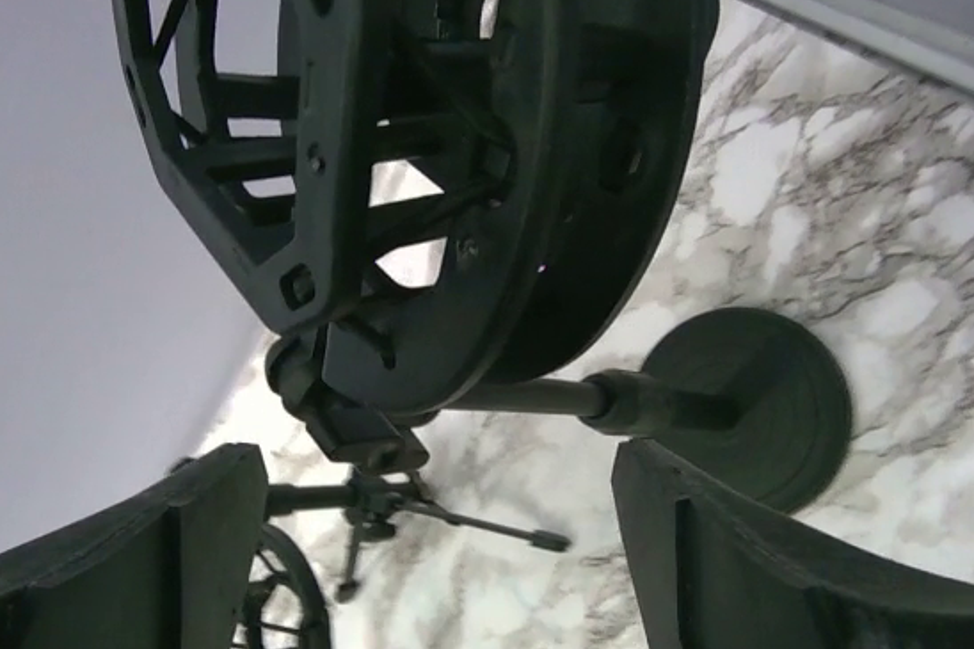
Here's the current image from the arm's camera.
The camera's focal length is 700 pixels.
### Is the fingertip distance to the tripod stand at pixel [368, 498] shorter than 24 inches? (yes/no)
Yes

